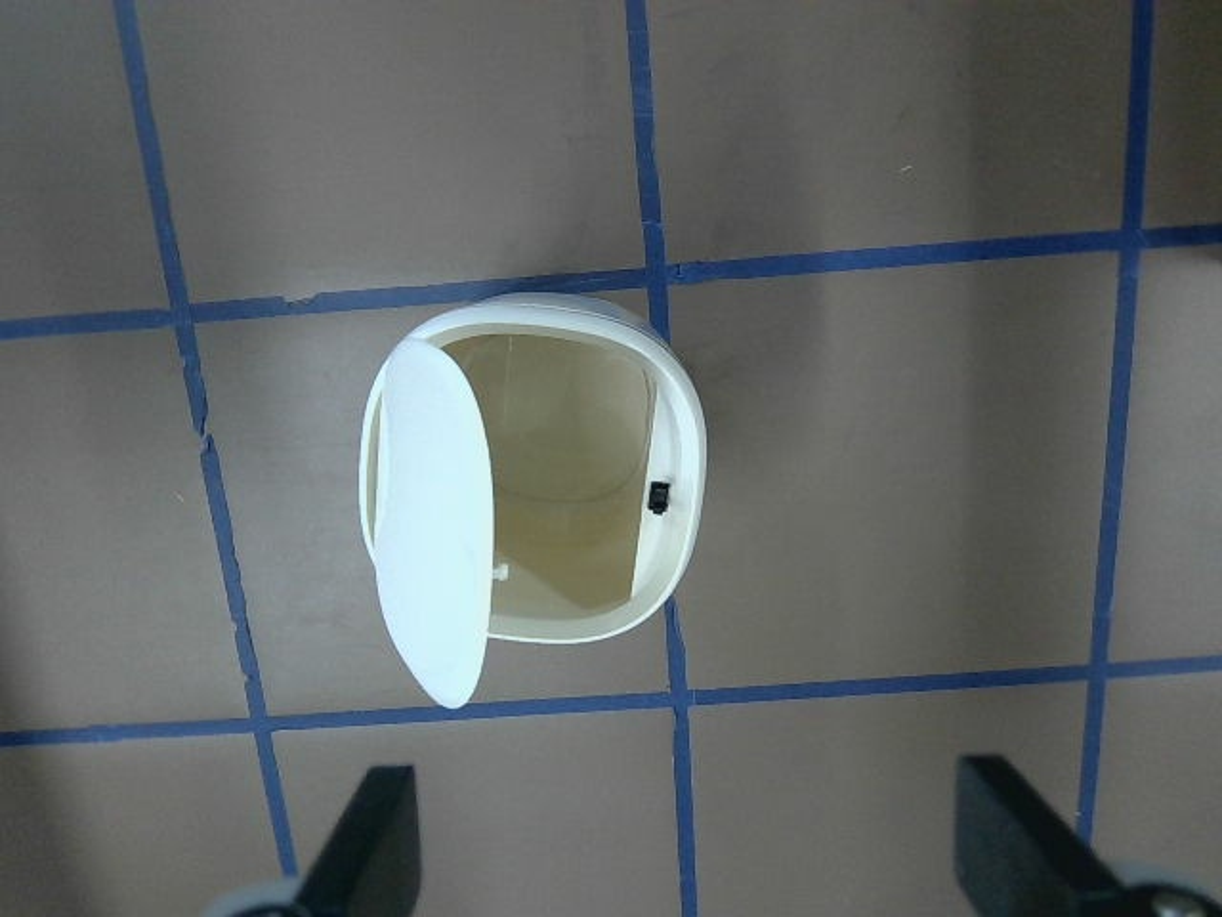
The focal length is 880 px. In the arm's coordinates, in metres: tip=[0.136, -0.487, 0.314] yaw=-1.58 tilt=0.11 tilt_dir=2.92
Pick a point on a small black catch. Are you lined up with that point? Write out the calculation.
Small black catch: at (657, 501)
Spot straight below the gripper: (659, 515)
Offset right in the image ≈ 0.000 m
Offset up in the image ≈ 0.006 m
Image right, in the arm's axes = (cos(yaw), sin(yaw)) = (cos(-1.58), sin(-1.58)) = (-0.009, -1.000)
Image up, in the arm's axes = (-sin(yaw), cos(yaw)) = (1.000, -0.009)
Move = offset right × image right + offset up × image up = 0.000 × (-0.009, -1.000) + 0.006 × (1.000, -0.009) = (0.006, 0.000) m
New position = tip + move = (0.136, -0.487) + (0.006, 0.000) = (0.142, -0.487) m
Length of the move = √(0.006² + 0.000²) = 0.006 m
Lined up (within 0.02 m)? 0.006 < 0.02, so yes
